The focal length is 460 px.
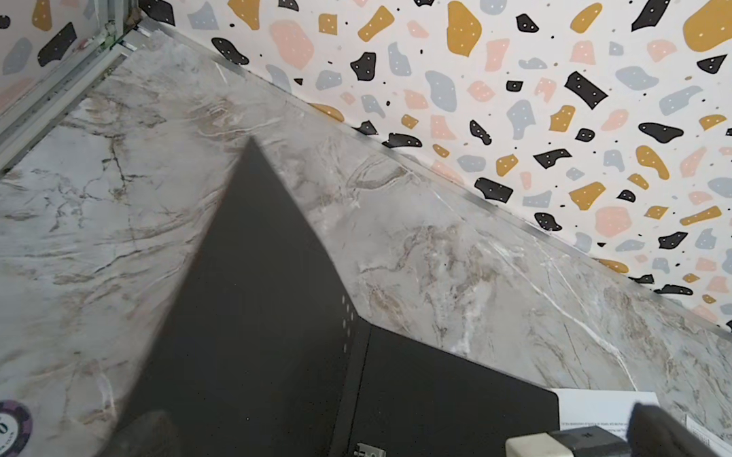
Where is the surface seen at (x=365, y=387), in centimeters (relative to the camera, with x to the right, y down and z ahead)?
(0.2, 13.8, 44.8)

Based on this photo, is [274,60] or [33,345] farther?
[274,60]

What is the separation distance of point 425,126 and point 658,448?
543mm

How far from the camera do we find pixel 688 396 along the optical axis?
0.612 meters

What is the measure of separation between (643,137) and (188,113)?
0.538 metres

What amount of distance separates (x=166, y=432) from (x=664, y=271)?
2.546 ft

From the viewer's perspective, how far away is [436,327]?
1.678 ft

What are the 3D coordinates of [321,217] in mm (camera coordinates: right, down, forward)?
(-47, -13, 519)

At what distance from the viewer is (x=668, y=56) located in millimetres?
443

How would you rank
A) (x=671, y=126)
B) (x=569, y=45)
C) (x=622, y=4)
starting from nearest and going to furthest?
1. (x=622, y=4)
2. (x=569, y=45)
3. (x=671, y=126)

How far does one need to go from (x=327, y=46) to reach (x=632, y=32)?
13.42 inches

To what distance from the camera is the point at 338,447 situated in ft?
1.367

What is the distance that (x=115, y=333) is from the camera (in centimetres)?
39.6

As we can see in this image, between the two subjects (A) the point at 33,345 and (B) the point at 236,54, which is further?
(B) the point at 236,54

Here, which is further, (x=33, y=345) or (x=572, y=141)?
(x=572, y=141)

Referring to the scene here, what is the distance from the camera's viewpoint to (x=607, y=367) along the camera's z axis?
58.1cm

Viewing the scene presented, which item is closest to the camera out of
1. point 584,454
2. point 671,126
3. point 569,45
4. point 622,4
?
point 584,454

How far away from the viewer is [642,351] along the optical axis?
2.025ft

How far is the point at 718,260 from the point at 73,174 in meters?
0.819

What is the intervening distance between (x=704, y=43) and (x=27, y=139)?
0.667 metres

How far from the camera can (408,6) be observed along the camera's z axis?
47.8cm

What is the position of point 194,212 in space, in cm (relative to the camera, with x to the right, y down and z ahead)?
(-16.7, -1.7, 46.5)

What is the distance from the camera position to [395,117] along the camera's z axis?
598mm
